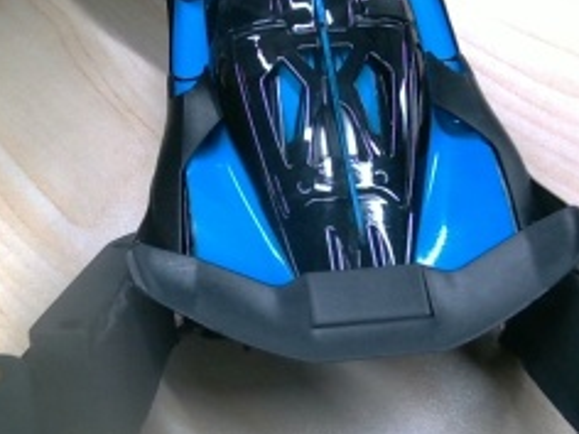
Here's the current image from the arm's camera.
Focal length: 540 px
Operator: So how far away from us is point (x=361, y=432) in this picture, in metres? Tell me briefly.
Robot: The distance between the lens and point (x=361, y=432) is 0.096 metres.
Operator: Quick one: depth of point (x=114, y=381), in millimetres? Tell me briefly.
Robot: Point (x=114, y=381) appears at a camera distance of 68 millimetres.
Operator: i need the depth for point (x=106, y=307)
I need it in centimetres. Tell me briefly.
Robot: The z-distance from the camera to point (x=106, y=307) is 6.8 centimetres.
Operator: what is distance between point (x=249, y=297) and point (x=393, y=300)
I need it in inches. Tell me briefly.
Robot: The real-world distance between point (x=249, y=297) and point (x=393, y=300) is approximately 0.7 inches.
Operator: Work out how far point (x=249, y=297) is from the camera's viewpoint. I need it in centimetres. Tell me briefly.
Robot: Measured from the camera, point (x=249, y=297) is 6.6 centimetres away.
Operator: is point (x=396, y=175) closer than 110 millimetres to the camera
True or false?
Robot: true
